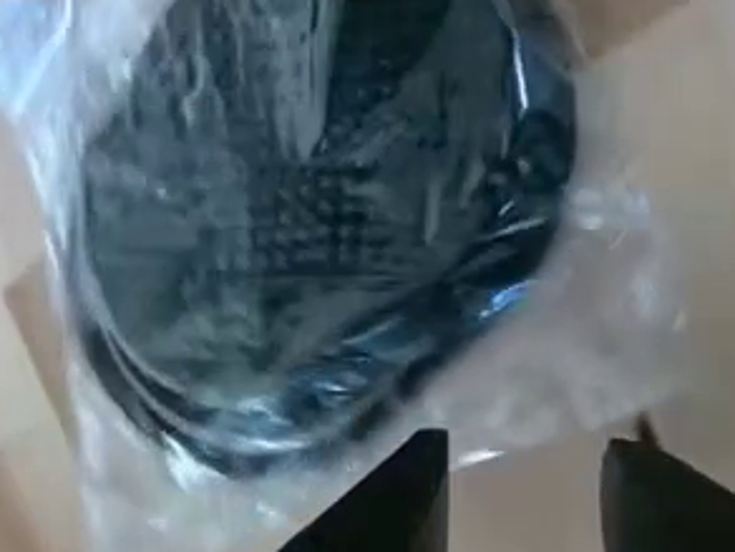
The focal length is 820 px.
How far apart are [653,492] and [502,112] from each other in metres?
0.054

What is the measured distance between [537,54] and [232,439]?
0.243 feet

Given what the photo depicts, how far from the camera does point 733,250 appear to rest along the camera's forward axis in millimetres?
100

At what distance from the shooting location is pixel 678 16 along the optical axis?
0.103 m

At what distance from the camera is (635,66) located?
4.15 inches

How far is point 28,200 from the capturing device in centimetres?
15.8

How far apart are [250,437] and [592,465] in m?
0.053

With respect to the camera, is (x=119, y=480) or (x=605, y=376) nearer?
(x=605, y=376)

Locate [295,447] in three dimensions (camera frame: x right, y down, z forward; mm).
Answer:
(-11, 27, 127)

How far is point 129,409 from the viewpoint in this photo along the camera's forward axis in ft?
0.473

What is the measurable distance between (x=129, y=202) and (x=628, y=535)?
9.3 centimetres

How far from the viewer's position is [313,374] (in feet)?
0.404

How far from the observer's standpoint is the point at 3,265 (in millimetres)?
162

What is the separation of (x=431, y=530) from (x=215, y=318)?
61 millimetres

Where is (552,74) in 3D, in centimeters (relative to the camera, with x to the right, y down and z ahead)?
(2.5, -2.7, 10.8)

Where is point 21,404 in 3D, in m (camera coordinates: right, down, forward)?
(-0.066, 0.025, 0.161)

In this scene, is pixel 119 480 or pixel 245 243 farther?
pixel 119 480

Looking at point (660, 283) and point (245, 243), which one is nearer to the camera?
point (660, 283)

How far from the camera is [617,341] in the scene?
0.353 feet

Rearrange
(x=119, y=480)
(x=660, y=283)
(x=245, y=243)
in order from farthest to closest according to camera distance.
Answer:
(x=119, y=480)
(x=245, y=243)
(x=660, y=283)

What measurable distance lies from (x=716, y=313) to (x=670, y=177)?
19 millimetres

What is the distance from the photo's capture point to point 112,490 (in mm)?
152

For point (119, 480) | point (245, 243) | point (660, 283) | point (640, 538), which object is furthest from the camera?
point (119, 480)
